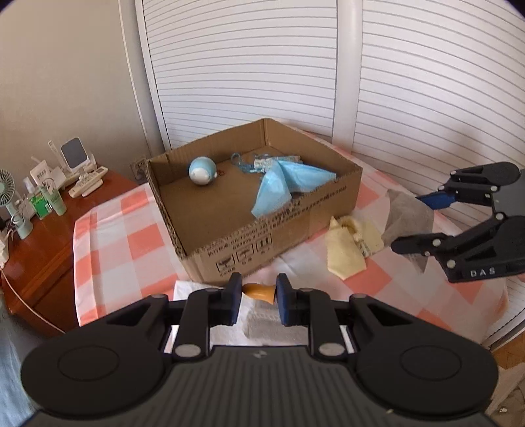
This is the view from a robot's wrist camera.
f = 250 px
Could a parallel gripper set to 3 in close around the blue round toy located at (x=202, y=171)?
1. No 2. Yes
2.
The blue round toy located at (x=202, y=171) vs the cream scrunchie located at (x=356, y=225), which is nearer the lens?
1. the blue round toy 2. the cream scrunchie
2.
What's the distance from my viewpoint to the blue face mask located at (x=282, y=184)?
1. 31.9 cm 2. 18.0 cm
1.
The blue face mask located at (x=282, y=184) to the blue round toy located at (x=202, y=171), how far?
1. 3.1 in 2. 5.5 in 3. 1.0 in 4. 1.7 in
2.
